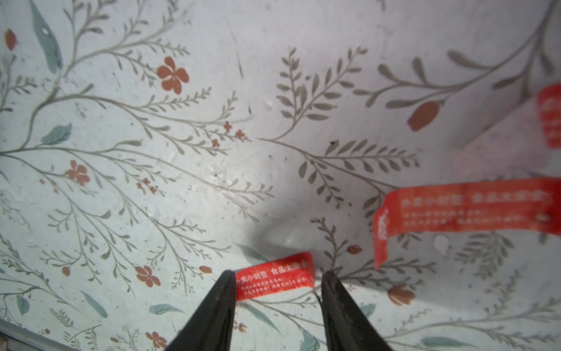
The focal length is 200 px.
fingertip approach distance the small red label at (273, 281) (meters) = 0.011
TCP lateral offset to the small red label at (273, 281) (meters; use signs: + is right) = -0.004
